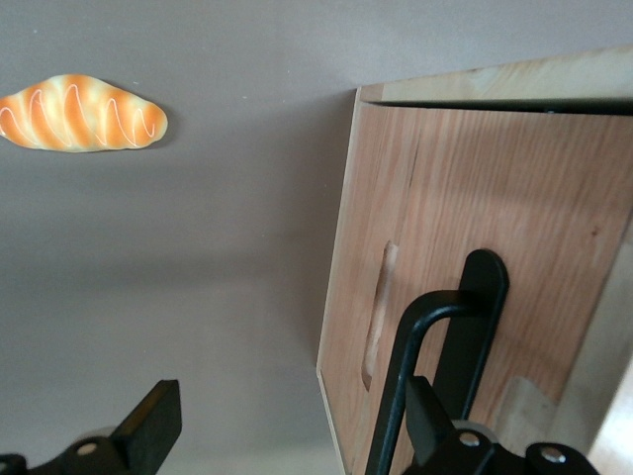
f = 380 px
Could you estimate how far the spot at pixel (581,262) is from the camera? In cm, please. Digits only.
12

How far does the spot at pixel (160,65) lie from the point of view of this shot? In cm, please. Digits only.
34

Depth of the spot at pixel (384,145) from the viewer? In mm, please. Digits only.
300

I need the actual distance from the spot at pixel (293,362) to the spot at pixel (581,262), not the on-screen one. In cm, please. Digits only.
40

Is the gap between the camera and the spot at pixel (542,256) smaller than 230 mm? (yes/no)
Yes

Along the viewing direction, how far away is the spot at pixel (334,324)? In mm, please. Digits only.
416

